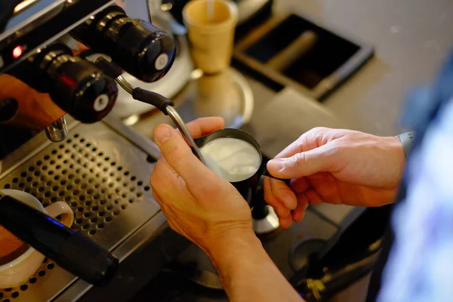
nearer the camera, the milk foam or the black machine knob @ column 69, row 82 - The black machine knob.
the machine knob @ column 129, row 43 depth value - 26.8 inches.
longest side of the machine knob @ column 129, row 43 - 3.5 inches.
